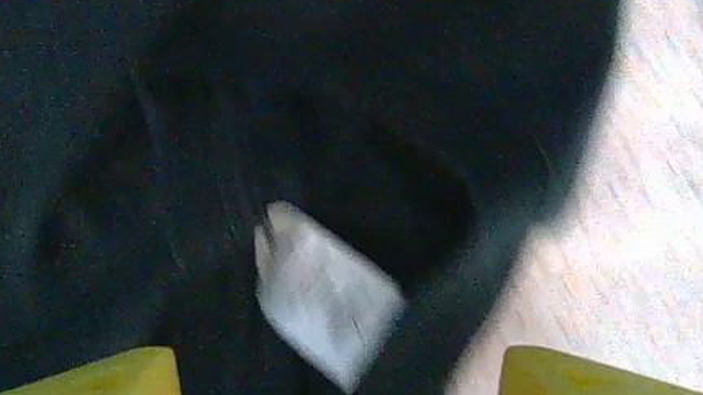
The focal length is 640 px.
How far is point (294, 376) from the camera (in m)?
0.20
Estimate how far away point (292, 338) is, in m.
0.20
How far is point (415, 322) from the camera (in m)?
0.19
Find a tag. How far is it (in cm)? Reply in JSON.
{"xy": [323, 299], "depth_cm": 19.6}
